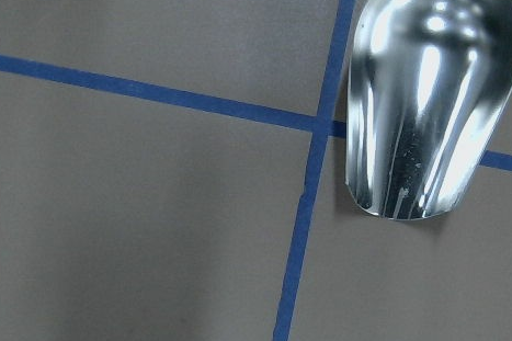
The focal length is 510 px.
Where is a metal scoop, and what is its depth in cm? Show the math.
Location: (437, 48)
Opposite edges: (348, 93), (507, 99)
Size in the image = sqrt((507 - 348)^2 + (99 - 93)^2) = 159 px
True size ≈ 9.0 cm
Distance = focal length * true size / size in the image = 510 * 9.0 / 159 = 28.9 cm
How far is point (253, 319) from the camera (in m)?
0.32
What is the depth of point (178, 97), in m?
0.32
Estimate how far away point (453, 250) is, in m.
0.33
